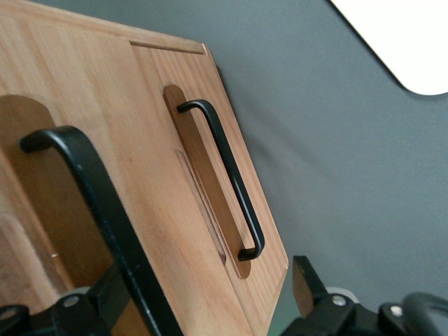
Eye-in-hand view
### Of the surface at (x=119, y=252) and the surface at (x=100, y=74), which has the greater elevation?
surface at (x=119, y=252)

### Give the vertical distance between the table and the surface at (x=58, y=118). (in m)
0.267

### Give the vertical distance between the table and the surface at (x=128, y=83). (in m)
0.204

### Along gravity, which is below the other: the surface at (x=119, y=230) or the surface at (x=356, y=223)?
surface at (x=356, y=223)

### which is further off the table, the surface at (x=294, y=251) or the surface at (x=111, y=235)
surface at (x=111, y=235)

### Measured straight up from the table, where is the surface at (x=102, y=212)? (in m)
0.293

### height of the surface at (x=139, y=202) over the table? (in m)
0.243

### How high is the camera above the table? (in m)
0.361

